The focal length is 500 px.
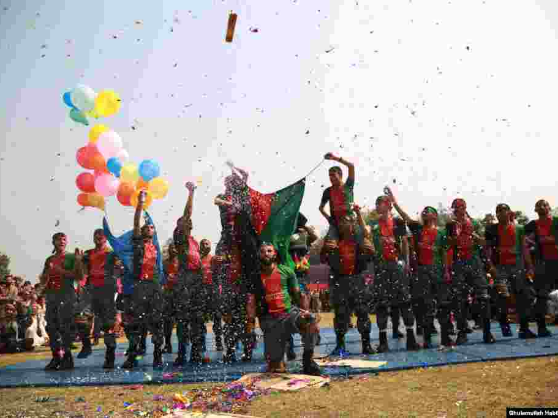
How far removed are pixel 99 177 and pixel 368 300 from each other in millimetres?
5905

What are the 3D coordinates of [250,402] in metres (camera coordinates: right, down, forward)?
(-0.28, 1.95, 5.05)

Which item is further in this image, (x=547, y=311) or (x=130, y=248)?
(x=547, y=311)

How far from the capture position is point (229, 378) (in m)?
6.10

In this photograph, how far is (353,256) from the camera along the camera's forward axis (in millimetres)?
7528

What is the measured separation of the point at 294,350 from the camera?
848 cm

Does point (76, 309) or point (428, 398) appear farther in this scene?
point (76, 309)

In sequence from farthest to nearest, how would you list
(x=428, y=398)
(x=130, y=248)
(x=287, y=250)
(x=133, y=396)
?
(x=130, y=248), (x=287, y=250), (x=133, y=396), (x=428, y=398)

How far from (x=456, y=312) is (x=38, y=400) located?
598cm

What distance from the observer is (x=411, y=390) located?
5.03 metres

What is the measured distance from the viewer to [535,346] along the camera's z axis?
22.6 ft

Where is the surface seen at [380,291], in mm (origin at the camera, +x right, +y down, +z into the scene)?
(1555, 1256, 7671)

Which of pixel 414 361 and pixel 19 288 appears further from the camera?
pixel 19 288

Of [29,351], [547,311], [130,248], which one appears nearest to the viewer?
[130,248]

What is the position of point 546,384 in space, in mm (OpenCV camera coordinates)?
(2609, 1714, 4882)

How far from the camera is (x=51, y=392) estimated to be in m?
6.29

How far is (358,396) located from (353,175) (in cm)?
373

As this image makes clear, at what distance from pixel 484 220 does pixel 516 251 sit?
1.21 meters

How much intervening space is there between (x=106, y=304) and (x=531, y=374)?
21.3ft

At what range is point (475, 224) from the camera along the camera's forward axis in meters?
8.69

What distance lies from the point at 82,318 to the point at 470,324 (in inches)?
337

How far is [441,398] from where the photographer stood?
4667mm

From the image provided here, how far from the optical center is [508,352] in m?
6.57
